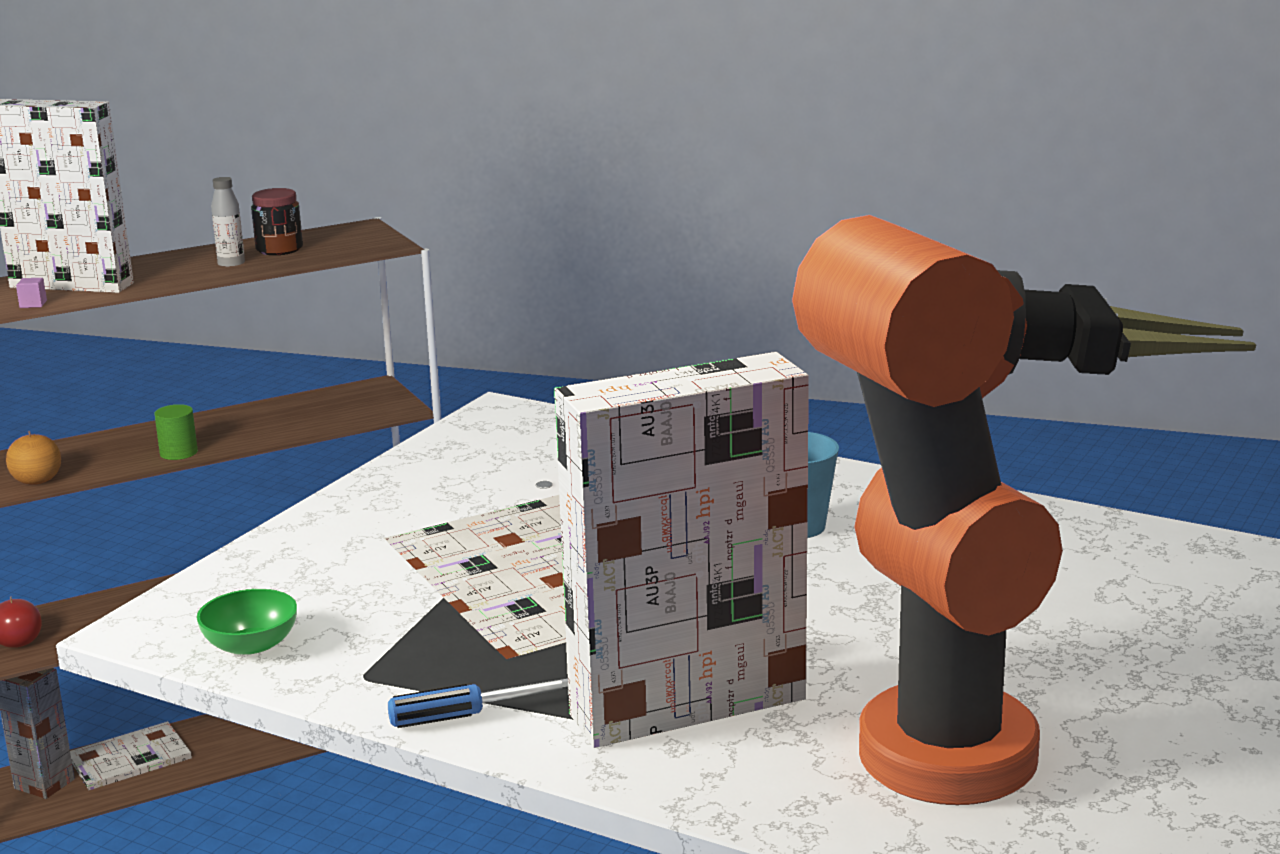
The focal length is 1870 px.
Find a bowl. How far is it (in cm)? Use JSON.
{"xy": [247, 620], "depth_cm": 174.6}
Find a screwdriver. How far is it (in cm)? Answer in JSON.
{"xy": [455, 702], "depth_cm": 157.3}
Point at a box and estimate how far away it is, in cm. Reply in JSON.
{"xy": [684, 544], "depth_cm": 150.0}
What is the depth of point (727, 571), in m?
1.524
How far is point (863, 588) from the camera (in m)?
1.792
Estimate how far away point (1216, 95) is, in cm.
423.4
